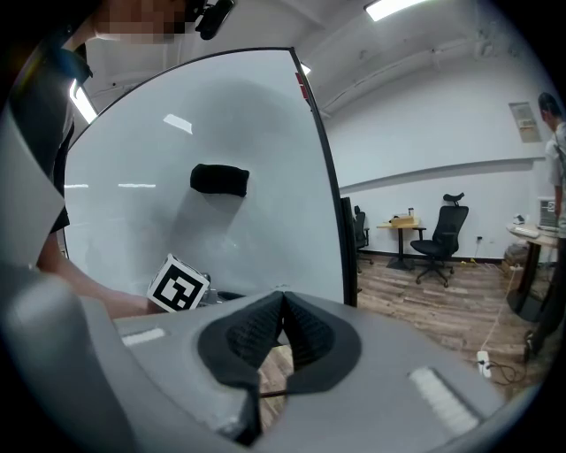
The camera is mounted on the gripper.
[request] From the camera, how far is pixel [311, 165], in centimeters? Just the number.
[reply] 29.4
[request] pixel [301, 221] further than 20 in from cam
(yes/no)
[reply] no
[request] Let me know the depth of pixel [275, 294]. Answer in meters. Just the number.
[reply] 0.103
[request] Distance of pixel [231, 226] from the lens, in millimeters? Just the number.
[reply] 275
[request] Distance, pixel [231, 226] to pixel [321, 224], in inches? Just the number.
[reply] 8.0
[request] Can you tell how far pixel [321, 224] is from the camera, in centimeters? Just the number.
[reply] 30.6
